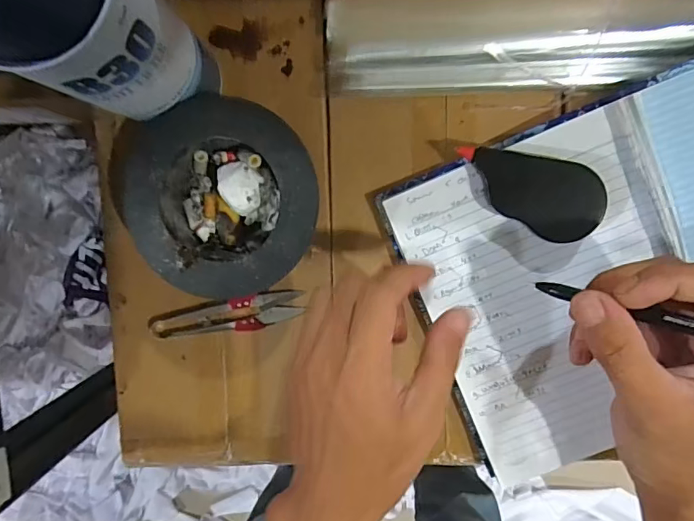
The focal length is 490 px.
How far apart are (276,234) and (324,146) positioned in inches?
3.22

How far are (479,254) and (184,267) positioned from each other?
176mm

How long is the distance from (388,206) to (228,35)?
0.493 ft

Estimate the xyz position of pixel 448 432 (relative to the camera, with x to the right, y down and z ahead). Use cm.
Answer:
(7.0, 11.8, 33.7)

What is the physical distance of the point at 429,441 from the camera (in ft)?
0.840

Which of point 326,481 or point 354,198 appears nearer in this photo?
point 326,481

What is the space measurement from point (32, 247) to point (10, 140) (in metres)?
0.234

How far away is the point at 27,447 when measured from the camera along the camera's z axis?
388mm

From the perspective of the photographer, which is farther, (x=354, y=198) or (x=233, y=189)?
(x=354, y=198)

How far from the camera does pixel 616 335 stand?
0.225 m

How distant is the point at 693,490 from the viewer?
0.237m

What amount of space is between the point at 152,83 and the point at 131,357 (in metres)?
0.196

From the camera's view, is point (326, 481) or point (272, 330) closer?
point (326, 481)

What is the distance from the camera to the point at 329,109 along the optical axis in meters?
0.318

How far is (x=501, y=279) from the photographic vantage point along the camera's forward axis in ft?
1.011

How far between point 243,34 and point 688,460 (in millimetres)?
339

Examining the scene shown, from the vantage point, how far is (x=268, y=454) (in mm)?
342

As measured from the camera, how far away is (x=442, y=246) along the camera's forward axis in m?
0.305

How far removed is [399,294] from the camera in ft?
0.827

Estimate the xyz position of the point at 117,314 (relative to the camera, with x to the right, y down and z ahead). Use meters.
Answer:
(-0.156, 0.037, 0.339)

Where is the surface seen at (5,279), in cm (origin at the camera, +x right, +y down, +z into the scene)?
(-72.3, 4.0, 105.7)

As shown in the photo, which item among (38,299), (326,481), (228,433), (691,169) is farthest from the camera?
(38,299)

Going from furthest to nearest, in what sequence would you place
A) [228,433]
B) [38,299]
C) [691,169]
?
[38,299] → [228,433] → [691,169]
